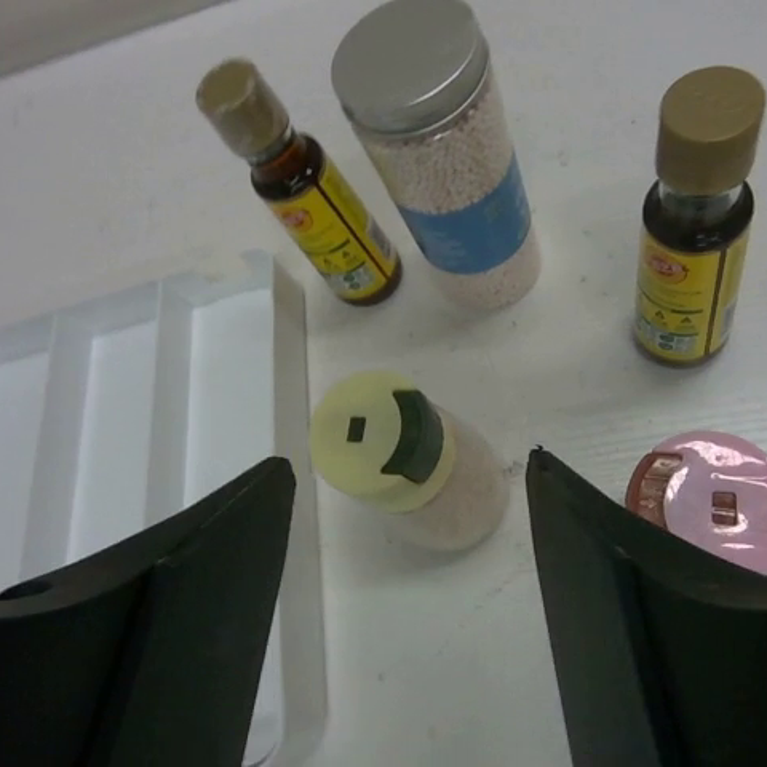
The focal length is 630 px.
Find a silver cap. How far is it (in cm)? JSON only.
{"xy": [411, 63], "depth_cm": 22.0}
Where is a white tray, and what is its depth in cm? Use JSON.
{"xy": [72, 427], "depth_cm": 39.7}
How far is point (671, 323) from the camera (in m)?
0.263
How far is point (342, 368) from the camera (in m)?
0.362
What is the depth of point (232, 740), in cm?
10.7
